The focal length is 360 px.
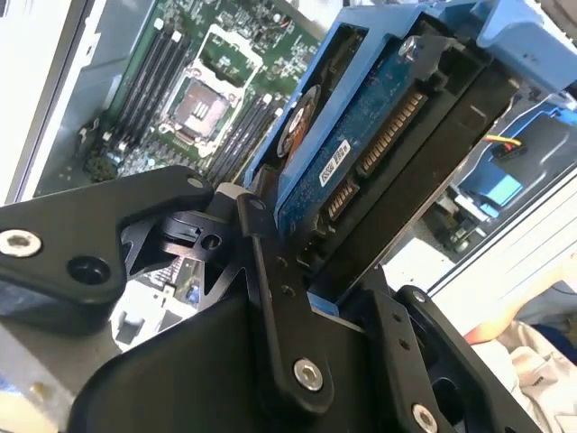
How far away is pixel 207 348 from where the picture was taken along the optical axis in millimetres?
68

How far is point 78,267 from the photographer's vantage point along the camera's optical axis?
0.214 ft

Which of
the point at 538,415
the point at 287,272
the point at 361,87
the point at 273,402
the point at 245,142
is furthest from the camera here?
the point at 538,415

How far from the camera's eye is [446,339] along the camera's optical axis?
101mm

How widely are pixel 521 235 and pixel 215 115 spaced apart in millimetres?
365

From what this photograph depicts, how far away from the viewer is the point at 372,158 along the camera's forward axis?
0.306ft

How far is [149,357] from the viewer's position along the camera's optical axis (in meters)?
0.061

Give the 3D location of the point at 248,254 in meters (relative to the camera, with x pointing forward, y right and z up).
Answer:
(0.091, -0.010, -0.009)

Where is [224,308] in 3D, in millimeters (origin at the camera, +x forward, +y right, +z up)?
(79, -14, -20)

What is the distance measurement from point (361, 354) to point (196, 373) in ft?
0.137

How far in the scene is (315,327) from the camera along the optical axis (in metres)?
0.076

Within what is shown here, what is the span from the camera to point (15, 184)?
12.53 inches

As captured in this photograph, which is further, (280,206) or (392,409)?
(280,206)

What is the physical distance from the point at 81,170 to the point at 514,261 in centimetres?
51.1

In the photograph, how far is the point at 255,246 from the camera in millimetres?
90

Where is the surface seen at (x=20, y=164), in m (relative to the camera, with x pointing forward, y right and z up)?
(0.310, -0.236, 0.048)

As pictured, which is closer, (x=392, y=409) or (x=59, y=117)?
(x=392, y=409)

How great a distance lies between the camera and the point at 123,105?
0.426 meters

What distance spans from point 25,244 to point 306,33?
1.310ft

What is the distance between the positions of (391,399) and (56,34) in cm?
31.9

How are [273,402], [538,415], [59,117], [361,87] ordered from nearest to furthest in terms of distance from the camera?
[273,402], [361,87], [59,117], [538,415]

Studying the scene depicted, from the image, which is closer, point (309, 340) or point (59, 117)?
point (309, 340)

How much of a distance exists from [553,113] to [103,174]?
0.520m
